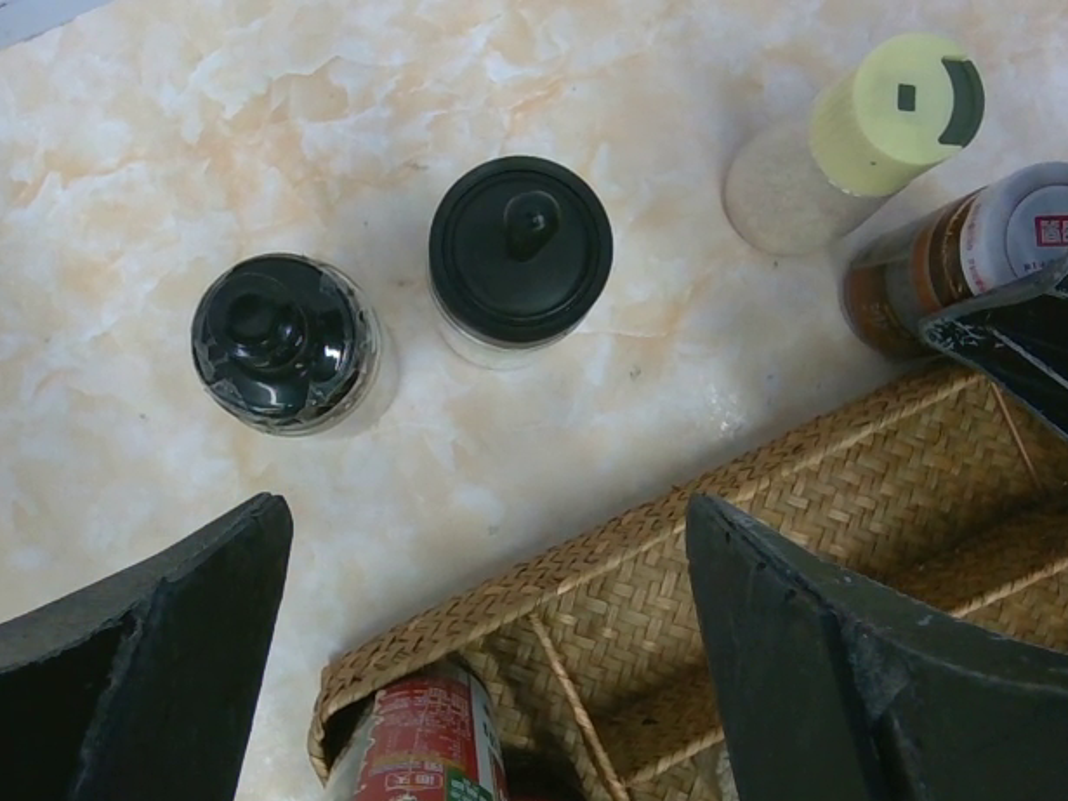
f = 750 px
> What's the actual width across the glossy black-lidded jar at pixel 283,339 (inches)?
2.4 inches
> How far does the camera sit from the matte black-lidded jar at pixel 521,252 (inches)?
9.3 inches
